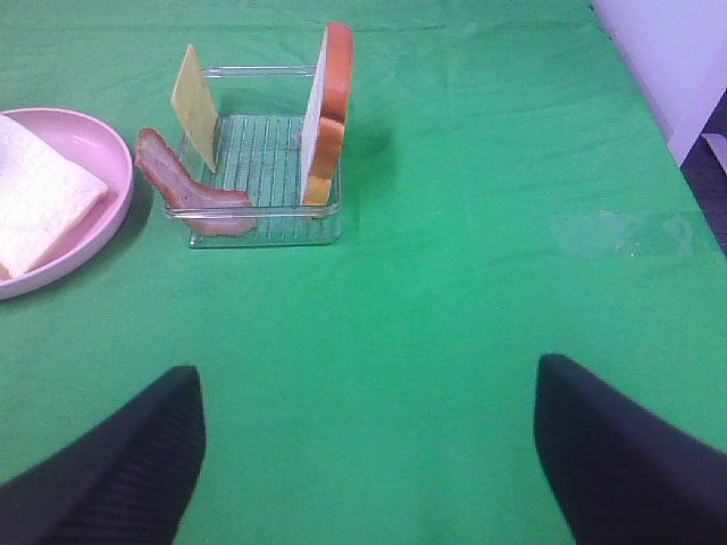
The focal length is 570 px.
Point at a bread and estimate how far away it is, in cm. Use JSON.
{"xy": [324, 124], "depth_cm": 41.2}
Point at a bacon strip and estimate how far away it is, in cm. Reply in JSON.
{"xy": [157, 161], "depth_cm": 41.9}
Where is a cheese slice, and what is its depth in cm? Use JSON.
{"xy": [49, 192], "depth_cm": 46.5}
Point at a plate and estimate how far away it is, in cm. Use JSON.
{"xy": [84, 139], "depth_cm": 52.1}
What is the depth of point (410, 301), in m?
0.43
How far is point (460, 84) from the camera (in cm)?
61.2
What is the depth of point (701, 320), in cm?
42.5
